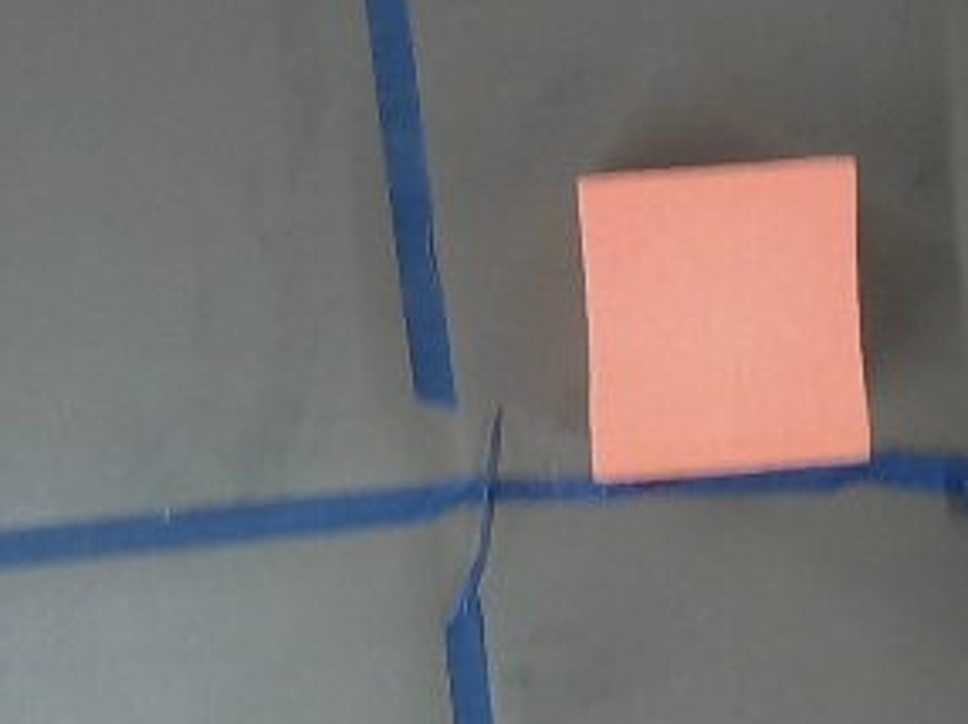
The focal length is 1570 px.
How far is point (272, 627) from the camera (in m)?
0.398
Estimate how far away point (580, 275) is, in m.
0.387
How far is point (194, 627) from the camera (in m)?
0.397
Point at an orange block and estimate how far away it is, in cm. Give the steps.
Location: (722, 275)
Opposite edges: (715, 167), (732, 471)
Span in pixels = √((732 - 715)² + (471 - 167)²) = 304 px
Actual span ≈ 6.4 cm
Depth = focal length × actual span / span in pixels = 1570 × 6.4 / 304 = 33.1 cm
